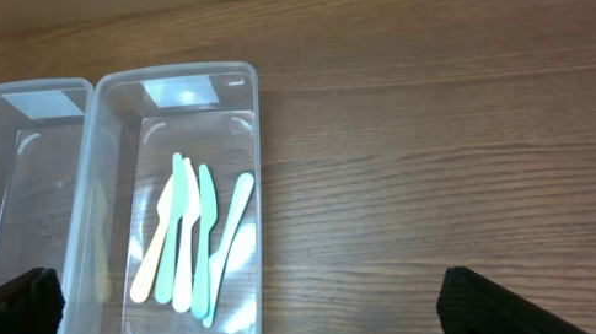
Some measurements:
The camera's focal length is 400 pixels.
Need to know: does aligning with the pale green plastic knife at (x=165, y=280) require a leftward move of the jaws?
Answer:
yes
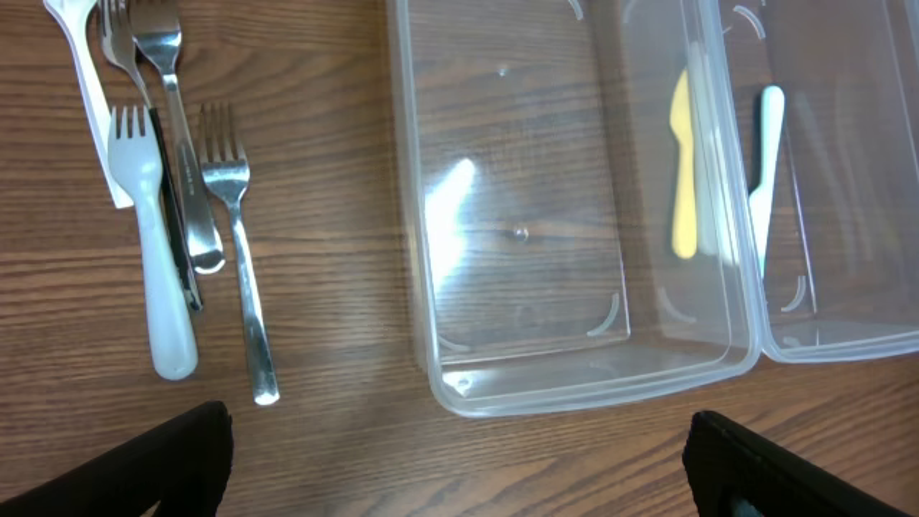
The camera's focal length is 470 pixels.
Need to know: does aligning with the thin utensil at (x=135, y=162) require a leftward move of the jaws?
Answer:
yes
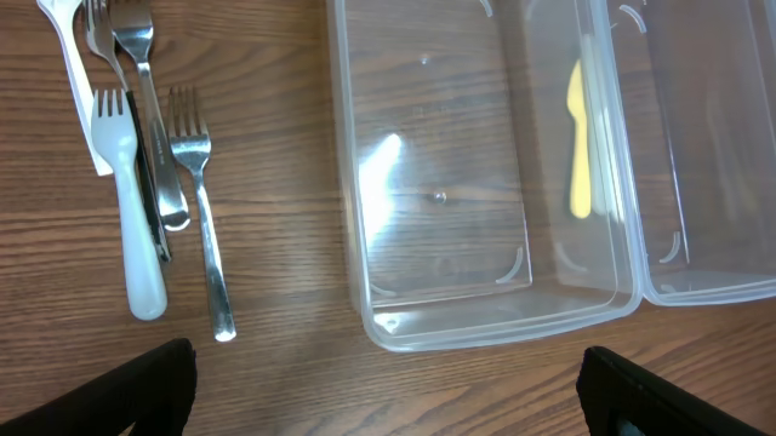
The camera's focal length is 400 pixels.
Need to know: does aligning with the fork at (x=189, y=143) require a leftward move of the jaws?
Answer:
yes
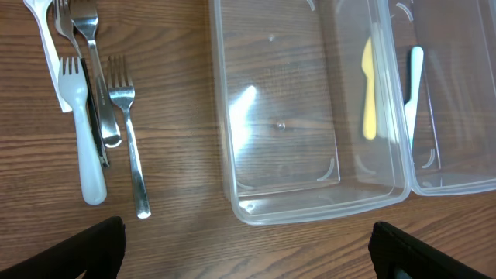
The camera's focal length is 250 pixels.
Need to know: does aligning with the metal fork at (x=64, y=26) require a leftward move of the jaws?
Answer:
yes
